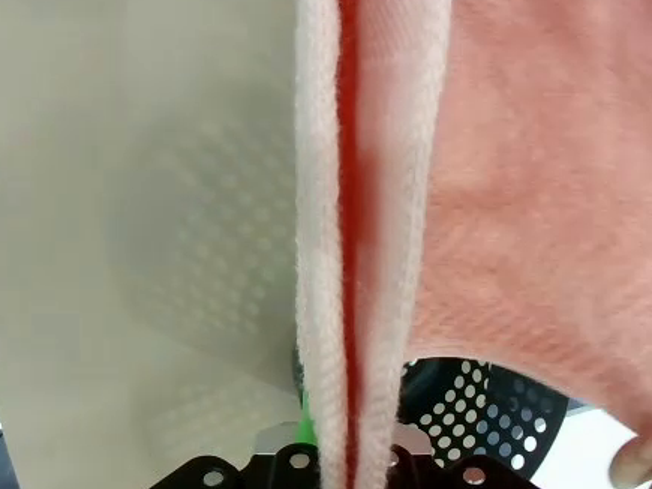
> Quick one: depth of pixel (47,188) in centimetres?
45.5 cm
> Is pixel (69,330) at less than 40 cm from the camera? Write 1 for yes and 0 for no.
0
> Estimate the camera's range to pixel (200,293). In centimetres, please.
52.7 cm
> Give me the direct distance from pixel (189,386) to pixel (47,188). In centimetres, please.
25.2 cm
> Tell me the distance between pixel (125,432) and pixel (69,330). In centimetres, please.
13.5 cm
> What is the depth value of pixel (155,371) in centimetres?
53.6 cm
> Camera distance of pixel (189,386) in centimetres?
55.1 cm
